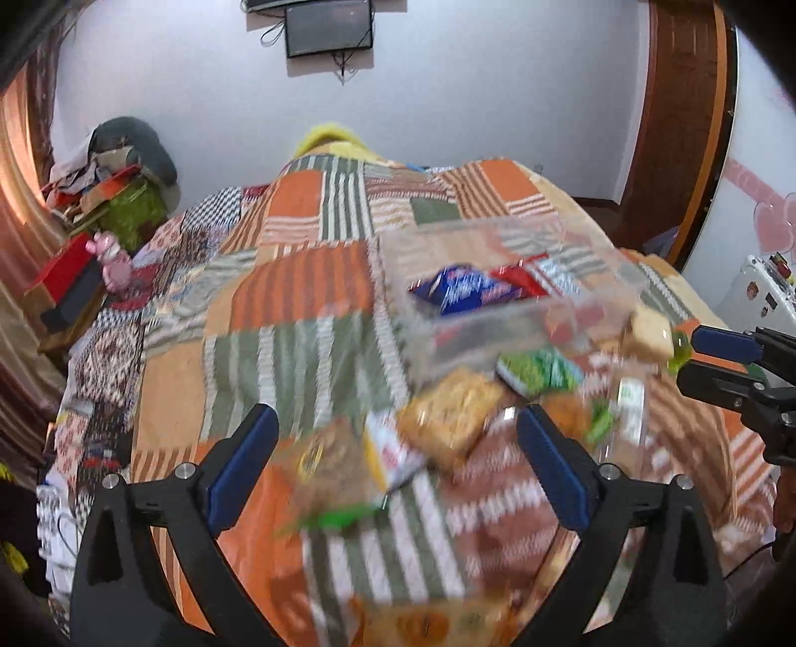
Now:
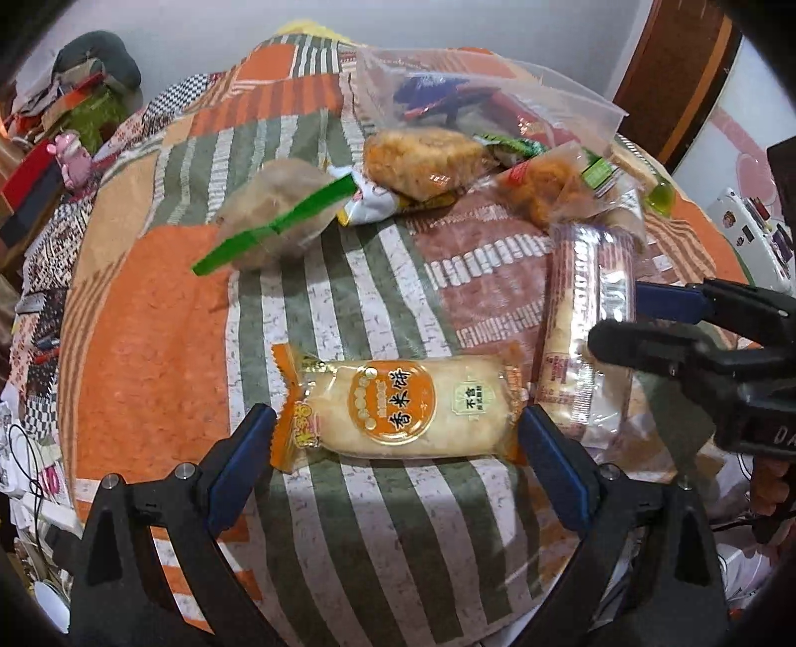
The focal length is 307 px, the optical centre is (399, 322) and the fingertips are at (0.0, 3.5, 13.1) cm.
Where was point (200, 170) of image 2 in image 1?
[248, 375]
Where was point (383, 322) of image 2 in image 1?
[415, 563]
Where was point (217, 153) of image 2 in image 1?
[261, 357]
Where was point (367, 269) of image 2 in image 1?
[403, 517]
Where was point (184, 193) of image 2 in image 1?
[237, 397]
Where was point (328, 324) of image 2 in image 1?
[378, 570]
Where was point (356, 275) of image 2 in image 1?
[395, 524]
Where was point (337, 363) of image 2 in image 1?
[387, 608]
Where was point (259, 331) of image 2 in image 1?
[333, 589]
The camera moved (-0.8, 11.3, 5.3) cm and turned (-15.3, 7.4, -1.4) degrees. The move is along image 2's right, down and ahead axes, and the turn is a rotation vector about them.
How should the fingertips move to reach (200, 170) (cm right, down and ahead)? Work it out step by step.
In image 1: (248, 375)
Lens distortion: too large to triangulate
Depth by eye ≈ 20.6 cm
Right of the camera ≈ -17.7 cm
Down from the camera ≈ -13.5 cm
From the fingertips = (right, down, depth) − fingertips = (-17.7, -13.5, 20.6) − (0.0, 3.5, 13.1) = (-17.7, -17.0, 7.5) cm
Between the fingers? no
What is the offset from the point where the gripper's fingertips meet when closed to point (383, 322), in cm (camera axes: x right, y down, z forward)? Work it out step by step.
In image 1: (415, 563)
Lens distortion: too large to triangulate
Depth by eye ≈ 14.3 cm
Right of the camera = (x − centre x) × depth / focal length = (383 − 399) × 14.3 / 307 = -0.7 cm
Down from the camera = (y − centre y) × depth / focal length = (322 − 322) × 14.3 / 307 = 0.0 cm
From the fingertips = (right, down, depth) − fingertips = (-0.7, 0.0, 14.3) − (0.0, 3.5, 13.1) = (-0.7, -3.5, 1.2) cm
Between the fingers? no
